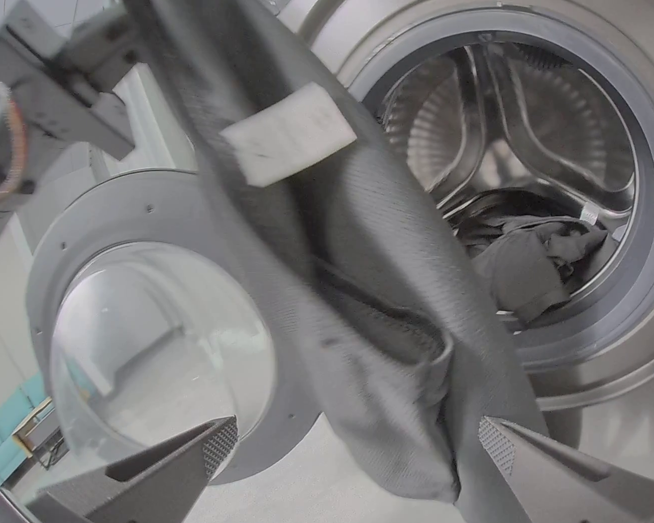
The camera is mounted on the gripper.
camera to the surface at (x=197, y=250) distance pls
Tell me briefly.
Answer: Maybe 0.279 m.
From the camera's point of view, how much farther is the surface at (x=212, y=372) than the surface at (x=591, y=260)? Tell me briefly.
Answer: Estimated 0.093 m.
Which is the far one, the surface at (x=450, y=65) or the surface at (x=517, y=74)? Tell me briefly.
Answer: The surface at (x=450, y=65) is further away.
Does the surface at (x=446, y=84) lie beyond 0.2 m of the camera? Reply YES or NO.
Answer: YES
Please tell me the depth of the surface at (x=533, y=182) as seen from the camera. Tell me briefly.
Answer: Close to 0.352 m.
